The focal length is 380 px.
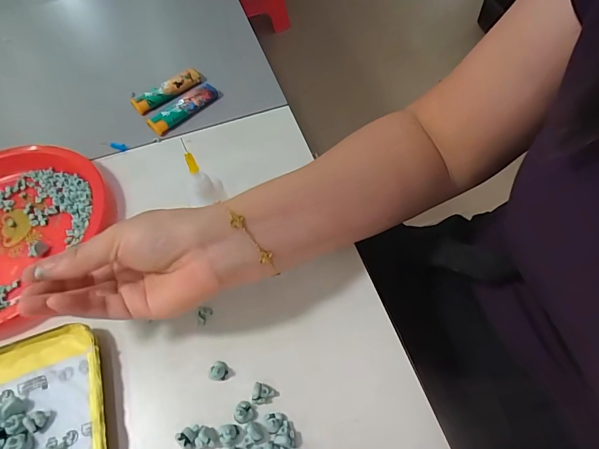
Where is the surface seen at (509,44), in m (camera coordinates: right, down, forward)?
(0.133, -0.113, 0.240)

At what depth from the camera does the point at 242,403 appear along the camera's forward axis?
9.58 inches

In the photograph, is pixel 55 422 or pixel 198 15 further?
pixel 198 15

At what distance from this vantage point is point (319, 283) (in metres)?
0.285

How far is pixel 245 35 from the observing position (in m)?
0.975

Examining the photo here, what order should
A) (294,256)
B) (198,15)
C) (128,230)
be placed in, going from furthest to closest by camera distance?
(198,15) > (294,256) > (128,230)

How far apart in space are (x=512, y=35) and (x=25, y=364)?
39.4 centimetres

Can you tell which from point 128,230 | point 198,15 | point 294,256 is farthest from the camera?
point 198,15

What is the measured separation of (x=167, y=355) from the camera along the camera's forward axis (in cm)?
26.8

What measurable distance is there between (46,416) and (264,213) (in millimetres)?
194

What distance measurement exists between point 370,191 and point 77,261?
193mm

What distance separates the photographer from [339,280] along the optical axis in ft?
0.942

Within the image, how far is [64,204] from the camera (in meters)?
0.343

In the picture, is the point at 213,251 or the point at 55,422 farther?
the point at 55,422

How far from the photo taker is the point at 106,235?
221mm

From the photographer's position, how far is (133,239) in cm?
21.7

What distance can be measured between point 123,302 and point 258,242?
9.5 centimetres

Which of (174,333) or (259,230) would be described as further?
(174,333)

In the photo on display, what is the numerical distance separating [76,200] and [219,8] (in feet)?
2.058

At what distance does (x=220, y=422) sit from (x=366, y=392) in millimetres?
96

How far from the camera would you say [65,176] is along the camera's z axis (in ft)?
1.172

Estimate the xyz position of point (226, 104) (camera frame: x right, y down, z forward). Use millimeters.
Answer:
(-237, -391, 1245)

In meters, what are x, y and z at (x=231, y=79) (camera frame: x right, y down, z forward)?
(-0.202, -0.430, 1.130)
